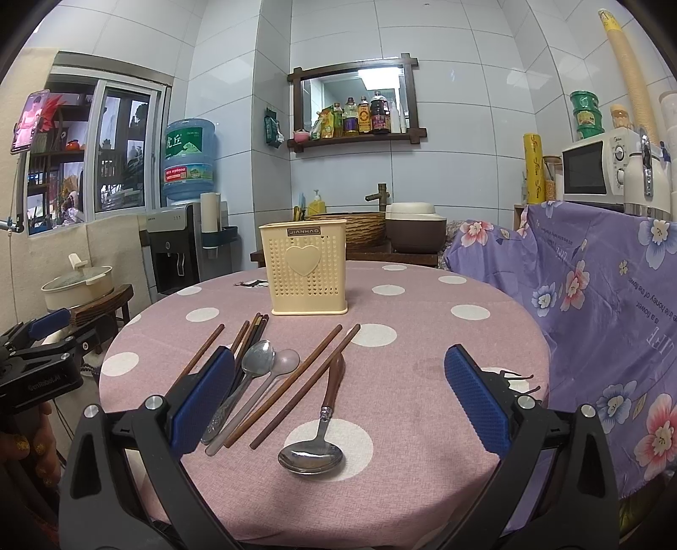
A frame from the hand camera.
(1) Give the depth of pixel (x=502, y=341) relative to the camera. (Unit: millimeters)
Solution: It's about 301 millimeters away.
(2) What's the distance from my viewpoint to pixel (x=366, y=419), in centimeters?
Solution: 20.4 centimeters from the camera.
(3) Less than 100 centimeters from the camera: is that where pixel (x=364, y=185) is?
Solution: no
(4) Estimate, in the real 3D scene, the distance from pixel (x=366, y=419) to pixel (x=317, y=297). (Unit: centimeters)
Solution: About 25.3 centimeters apart.
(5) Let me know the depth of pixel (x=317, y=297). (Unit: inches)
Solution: Pixel (x=317, y=297) sits about 17.0 inches away.
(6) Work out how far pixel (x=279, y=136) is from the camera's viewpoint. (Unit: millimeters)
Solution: Roughly 1165 millimeters.
